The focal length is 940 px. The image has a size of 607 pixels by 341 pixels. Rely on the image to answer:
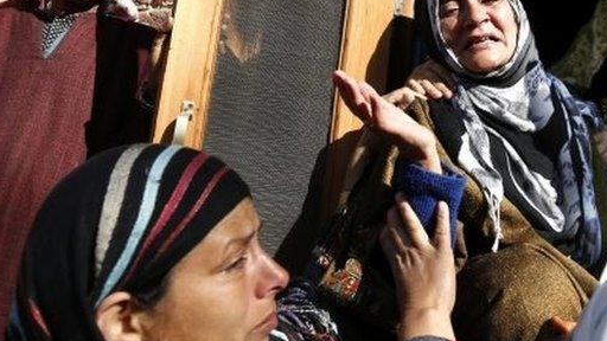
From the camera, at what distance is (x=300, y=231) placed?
253 centimetres

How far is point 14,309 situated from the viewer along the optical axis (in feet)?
4.28

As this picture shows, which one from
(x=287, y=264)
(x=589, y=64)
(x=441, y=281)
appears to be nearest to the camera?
(x=441, y=281)

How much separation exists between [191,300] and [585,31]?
9.25ft

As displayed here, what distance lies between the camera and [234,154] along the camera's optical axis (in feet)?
8.46

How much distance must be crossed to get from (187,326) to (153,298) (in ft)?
0.21

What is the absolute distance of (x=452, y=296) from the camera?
1.60m

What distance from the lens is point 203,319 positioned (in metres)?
1.35

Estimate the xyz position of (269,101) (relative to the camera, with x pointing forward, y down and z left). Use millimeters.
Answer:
(2630, -195, 95)

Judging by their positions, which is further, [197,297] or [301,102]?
[301,102]

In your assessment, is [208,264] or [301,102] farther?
[301,102]

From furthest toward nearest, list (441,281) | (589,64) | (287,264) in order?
(589,64)
(287,264)
(441,281)

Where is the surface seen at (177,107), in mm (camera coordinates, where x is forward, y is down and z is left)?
(2487, -168, 335)

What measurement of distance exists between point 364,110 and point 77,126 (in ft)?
2.76

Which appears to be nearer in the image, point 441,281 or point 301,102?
point 441,281

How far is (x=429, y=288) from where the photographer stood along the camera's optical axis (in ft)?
5.29

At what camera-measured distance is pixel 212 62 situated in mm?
2588

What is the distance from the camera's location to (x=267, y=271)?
1439mm

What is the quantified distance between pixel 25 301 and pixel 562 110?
5.42 ft

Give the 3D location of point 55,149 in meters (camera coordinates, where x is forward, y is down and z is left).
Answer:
(2.39, -0.05, 0.64)

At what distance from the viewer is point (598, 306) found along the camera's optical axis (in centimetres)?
114

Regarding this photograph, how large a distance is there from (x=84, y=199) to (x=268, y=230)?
1.27 meters

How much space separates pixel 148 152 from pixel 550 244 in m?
1.09
